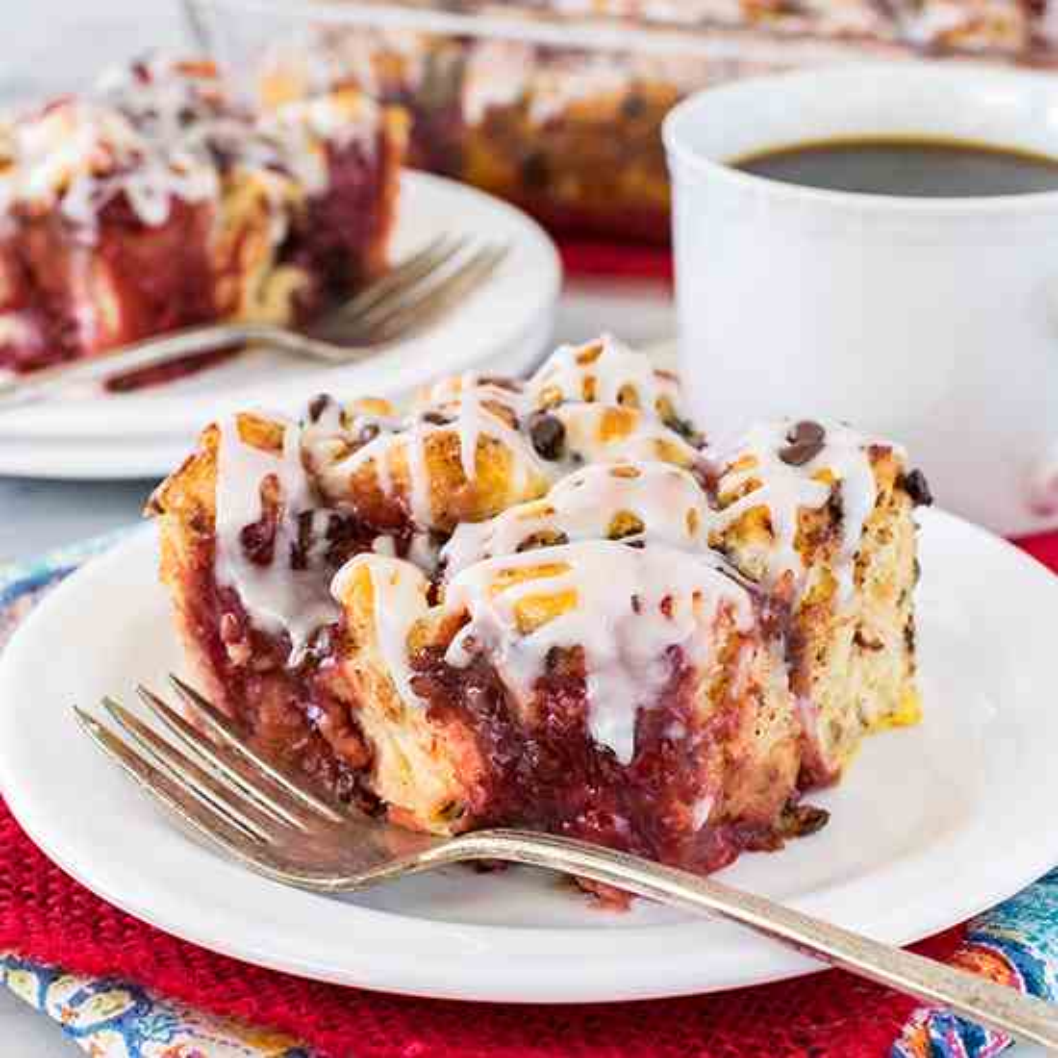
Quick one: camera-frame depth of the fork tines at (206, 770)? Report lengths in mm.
401mm, roughly.
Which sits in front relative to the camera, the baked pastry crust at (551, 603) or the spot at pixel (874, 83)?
The nearer one is the baked pastry crust at (551, 603).
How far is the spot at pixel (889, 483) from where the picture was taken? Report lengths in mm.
The spot at pixel (889, 483) sits about 411mm away.
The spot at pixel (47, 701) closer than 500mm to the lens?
yes
